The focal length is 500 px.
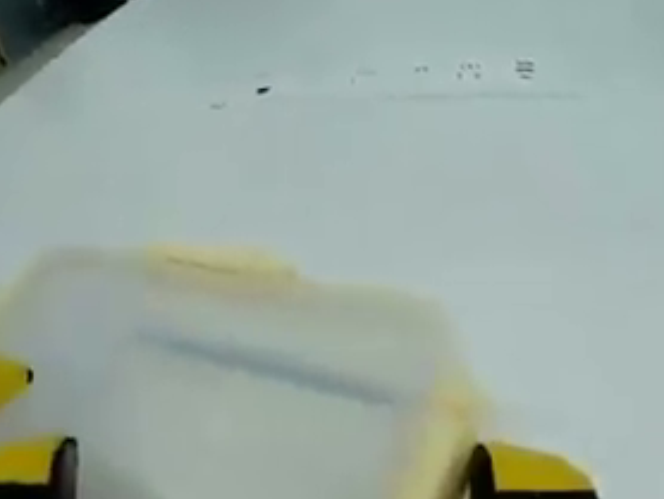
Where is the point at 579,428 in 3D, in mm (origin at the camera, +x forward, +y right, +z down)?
(165, 95, 69)

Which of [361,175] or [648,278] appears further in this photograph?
[361,175]

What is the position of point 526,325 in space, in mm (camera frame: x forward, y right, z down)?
(202, 84, 34)

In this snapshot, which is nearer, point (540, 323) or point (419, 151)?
point (540, 323)

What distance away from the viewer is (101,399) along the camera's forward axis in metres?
0.21

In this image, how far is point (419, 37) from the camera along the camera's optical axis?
0.41 metres

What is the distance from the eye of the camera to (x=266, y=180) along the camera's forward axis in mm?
315

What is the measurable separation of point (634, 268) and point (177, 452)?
21.6 cm

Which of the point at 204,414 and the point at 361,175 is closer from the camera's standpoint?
the point at 204,414

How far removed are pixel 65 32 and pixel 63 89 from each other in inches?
178.14

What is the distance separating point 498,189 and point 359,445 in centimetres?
15.6

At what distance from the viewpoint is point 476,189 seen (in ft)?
0.87

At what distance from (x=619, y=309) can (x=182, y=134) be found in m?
0.33

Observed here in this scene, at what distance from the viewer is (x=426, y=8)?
0.46m

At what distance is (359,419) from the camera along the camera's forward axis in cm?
18.2

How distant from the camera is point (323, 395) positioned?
0.632ft

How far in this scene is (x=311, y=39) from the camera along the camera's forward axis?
1.518ft

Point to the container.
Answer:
(240, 440)
